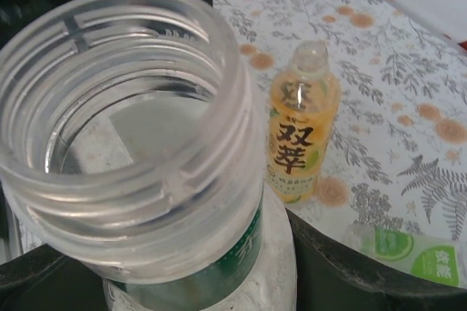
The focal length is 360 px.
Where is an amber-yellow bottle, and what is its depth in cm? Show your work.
Location: (304, 93)
Endpoints: (268, 120), (333, 123)
Size in pixels = sqrt((333 - 268)**2 + (123 - 120)**2) = 65 px
Actual size ~ 5.7 cm
Depth = focal length * actual size / size in pixels = 360 * 5.7 / 65 = 31.6 cm
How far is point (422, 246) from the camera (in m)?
0.340
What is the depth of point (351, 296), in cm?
7.2
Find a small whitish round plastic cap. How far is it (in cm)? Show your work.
Location: (311, 55)
Endpoints: (308, 40), (311, 80)
Size in pixels = sqrt((311 - 308)**2 + (80 - 40)**2) = 40 px
Actual size ~ 3.4 cm
Depth = focal length * actual size / size in pixels = 360 * 3.4 / 40 = 30.6 cm
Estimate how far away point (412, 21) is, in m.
0.615
